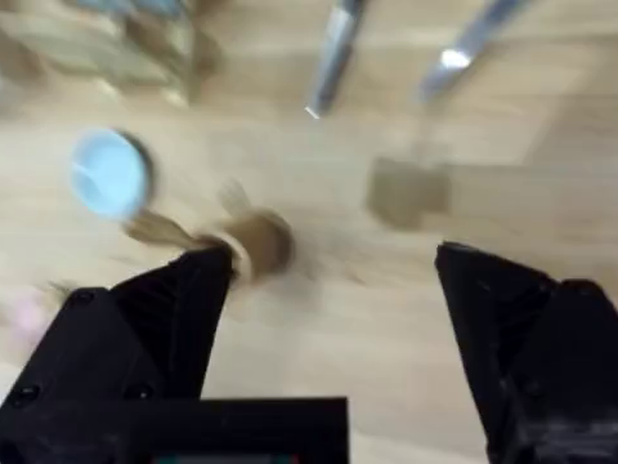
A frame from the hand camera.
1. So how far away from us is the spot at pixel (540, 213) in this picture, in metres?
0.316 metres
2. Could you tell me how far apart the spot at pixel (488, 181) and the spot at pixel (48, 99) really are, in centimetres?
40.4 centimetres
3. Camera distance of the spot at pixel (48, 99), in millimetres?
455 millimetres
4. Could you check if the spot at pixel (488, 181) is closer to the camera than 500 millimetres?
yes
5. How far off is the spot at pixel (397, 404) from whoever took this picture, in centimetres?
38.5 centimetres
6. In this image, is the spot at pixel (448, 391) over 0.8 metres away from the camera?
no
